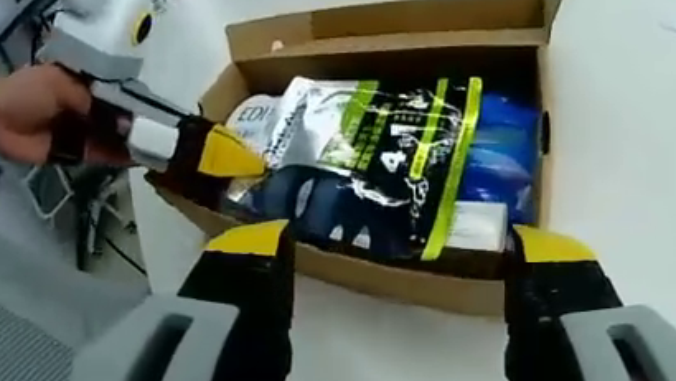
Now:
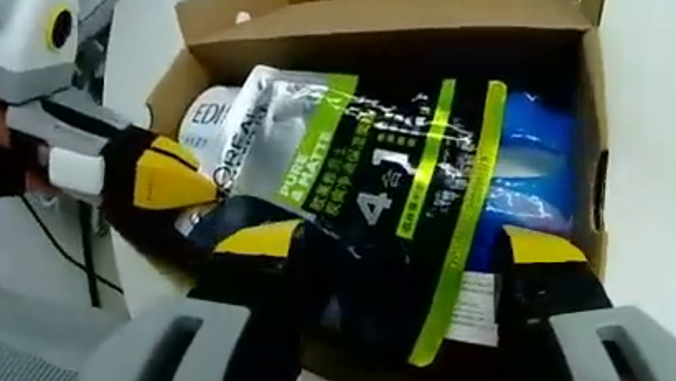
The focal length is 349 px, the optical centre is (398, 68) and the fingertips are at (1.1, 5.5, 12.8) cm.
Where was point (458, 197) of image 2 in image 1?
[450, 151]
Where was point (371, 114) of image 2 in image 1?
[389, 104]
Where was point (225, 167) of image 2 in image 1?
[271, 150]
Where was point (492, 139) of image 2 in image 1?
[472, 115]
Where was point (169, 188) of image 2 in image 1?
[227, 161]
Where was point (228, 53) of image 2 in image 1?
[267, 68]
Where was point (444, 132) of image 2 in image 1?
[440, 113]
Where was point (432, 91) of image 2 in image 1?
[431, 87]
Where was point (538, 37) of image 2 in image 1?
[504, 52]
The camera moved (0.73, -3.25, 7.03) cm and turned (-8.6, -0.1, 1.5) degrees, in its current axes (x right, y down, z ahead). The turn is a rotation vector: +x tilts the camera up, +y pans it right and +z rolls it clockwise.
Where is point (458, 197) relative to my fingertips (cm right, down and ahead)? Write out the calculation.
In image 1: (450, 151)
Lens distortion: small
Corrected for the turn = (450, 151) rotated by (8.6, 0.1, -1.5) degrees = (451, 96)
Disparity in y = 96 − 197 = -101 px
Pixels from centre = 96 − 68 = 28 px
Depth = (focal length × move down − pixels from centre × move ahead) ÷ disparity = (349 × (-3.25) − 28 × 7.03) ÷ (-101) = (-1134.25 − 196.84) ÷ (-101) = -1331.09 ÷ (-101) = 13.2 cm
Right of the camera ≈ 2.4 cm
Down from the camera ≈ 5.2 cm
From the fingertips = (right, down, depth) − fingertips = (2.4, 5.2, 13.2) − (1.1, 5.5, 12.8) = (1.3, -0.3, 0.4) cm
Between the fingers? yes
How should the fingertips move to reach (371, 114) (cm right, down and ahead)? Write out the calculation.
In image 1: (389, 104)
Lens distortion: small
Corrected for the turn = (389, 104) rotated by (8.6, 0.1, -1.5) degrees = (390, 52)
Disparity in y = 52 − 114 = -62 px
Pixels from centre = 52 − 68 = -16 px
Depth = (focal length × move down − pixels from centre × move ahead) ÷ disparity = (349 × (-3.25) − (-16) × 7.03) ÷ (-62) = (-1134.25 − (-112.48)) ÷ (-62) = -1021.77 ÷ (-62) = 16.5 cm
Right of the camera = (x − centre x) × depth ÷ focal length = (371 − 398) × 16.5 ÷ 349 = -1.3 cm
Down from the camera = (y − centre y) × depth ÷ focal length = (114 − 68) × 16.5 ÷ 349 = 2.2 cm
From the fingertips = (right, down, depth) − fingertips = (-1.3, 2.2, 16.5) − (1.1, 5.5, 12.8) = (-2.4, -3.3, 3.7) cm
Between the fingers? no
